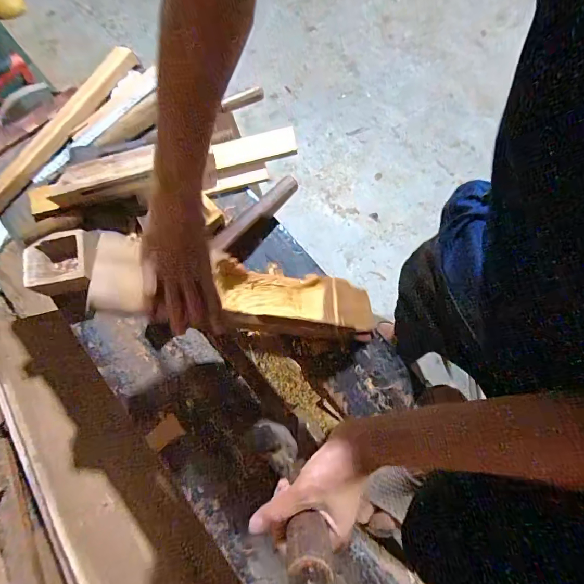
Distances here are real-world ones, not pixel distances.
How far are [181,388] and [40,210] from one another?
0.394m

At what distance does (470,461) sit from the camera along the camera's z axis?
0.292 meters

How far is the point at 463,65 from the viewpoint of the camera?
1479mm

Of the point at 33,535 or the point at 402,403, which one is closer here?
the point at 402,403

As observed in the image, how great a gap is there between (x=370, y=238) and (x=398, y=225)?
11.3 cm

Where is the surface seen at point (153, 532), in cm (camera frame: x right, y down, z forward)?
(-31.6, 54.9, 83.0)

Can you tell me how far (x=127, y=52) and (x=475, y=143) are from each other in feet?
4.126

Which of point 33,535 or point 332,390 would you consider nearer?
point 332,390

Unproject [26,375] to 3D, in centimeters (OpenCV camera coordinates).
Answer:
(-65.9, 20.6, 90.0)

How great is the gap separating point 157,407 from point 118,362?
102 millimetres

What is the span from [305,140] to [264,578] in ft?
4.441

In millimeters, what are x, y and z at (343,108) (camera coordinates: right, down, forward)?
(210, -747, 1474)

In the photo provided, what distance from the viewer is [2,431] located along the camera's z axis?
39.73 inches

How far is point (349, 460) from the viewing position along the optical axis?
0.305 m

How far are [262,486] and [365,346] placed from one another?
0.268 meters

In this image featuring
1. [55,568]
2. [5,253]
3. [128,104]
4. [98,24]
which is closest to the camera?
[128,104]

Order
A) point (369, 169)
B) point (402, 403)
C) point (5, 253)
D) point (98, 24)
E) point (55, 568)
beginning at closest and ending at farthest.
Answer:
point (402, 403)
point (55, 568)
point (5, 253)
point (369, 169)
point (98, 24)

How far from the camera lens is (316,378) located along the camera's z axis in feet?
1.914

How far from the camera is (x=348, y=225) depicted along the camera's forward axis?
1332mm

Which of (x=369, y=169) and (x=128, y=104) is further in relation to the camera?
(x=369, y=169)

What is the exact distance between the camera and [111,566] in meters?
0.754

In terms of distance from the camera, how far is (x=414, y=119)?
4.823 ft

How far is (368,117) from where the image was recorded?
4.826 ft
